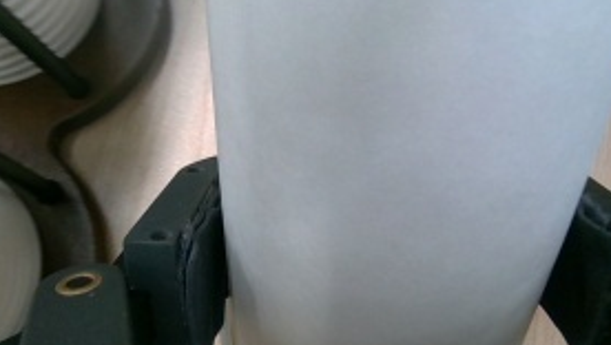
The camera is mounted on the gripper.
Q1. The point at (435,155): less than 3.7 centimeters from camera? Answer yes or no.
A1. No

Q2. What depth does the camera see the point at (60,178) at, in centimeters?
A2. 16.4 centimeters

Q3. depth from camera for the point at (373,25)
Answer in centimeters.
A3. 4.3 centimeters

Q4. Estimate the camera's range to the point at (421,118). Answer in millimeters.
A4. 45 millimeters

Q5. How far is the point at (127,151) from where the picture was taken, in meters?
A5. 0.179 meters

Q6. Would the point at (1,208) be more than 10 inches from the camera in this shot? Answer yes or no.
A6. No

